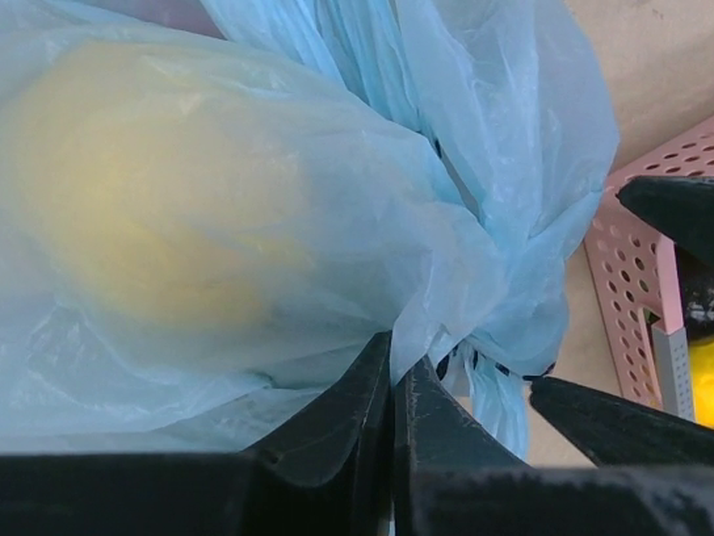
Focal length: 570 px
- depth reading for point (214, 406): 16.7 cm
- point (709, 212) depth estimate: 16.8 cm
- measured depth of point (26, 302): 17.6 cm
- point (25, 346) distance from lens: 17.7 cm
